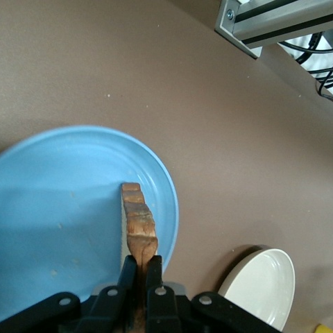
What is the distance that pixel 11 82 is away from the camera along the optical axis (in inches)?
8.14

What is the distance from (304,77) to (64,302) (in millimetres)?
485

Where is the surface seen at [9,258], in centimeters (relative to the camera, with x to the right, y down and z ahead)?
(-12.6, 7.4, 21.0)

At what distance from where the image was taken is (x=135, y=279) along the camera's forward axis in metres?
0.142

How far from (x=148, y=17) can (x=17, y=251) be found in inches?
9.75

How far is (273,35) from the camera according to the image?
30.8 cm

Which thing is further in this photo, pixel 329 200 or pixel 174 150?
pixel 329 200

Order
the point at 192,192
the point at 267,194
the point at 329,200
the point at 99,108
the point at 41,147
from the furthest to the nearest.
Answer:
1. the point at 329,200
2. the point at 267,194
3. the point at 192,192
4. the point at 99,108
5. the point at 41,147

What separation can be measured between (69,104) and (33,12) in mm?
74

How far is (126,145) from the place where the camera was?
0.828 ft

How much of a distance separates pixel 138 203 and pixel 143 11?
0.631 ft

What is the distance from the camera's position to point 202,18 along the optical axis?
31.0 cm

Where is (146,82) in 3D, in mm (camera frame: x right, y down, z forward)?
(-21, -86, 278)

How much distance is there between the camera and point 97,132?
0.236 meters

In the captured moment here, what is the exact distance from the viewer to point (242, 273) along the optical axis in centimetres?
41.4

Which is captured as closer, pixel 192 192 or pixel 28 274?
pixel 28 274

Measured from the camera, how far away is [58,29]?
222mm
